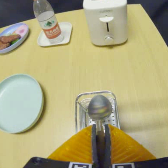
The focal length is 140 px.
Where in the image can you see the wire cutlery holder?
(82, 110)

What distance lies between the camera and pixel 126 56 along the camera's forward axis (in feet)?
1.31

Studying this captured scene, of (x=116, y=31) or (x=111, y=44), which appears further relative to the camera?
(x=111, y=44)

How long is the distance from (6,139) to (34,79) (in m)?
0.23

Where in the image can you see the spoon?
(100, 107)

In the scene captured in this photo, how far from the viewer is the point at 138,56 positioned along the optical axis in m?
0.39

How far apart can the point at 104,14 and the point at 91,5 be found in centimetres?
4.4

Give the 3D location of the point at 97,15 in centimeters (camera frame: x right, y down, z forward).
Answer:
(3.0, -20.1, 32.0)

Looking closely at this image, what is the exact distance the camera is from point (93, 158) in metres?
0.09

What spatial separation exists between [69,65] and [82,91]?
0.371ft

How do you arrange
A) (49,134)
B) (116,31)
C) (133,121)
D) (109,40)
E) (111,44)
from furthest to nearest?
(111,44) > (109,40) > (116,31) > (49,134) > (133,121)

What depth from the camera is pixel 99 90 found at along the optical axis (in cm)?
35.9

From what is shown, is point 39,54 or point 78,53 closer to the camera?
point 78,53

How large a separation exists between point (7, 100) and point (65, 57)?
9.90 inches

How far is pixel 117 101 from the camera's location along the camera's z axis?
1.077 ft

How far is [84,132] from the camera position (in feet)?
0.42

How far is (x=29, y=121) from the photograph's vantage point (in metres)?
0.35

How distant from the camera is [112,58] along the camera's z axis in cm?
40.8

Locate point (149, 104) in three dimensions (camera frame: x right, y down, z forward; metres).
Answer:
(0.150, 0.060, 0.303)
